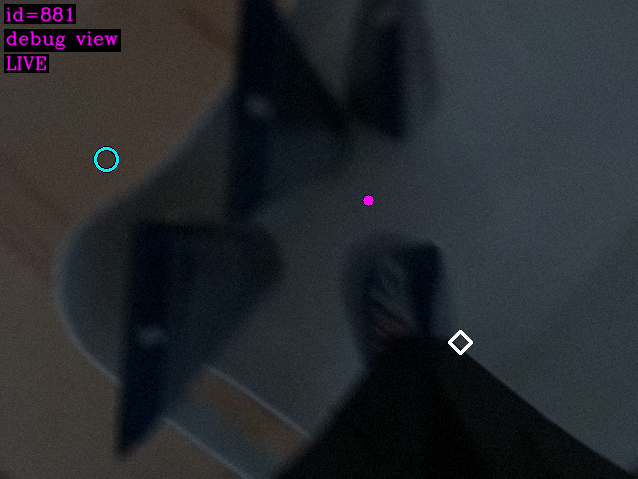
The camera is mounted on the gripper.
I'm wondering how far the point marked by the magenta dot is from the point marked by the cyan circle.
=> about 9.1 centimeters
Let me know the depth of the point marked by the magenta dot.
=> about 21.5 centimeters
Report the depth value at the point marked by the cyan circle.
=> about 22.1 centimeters
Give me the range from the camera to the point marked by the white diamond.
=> about 22.0 centimeters
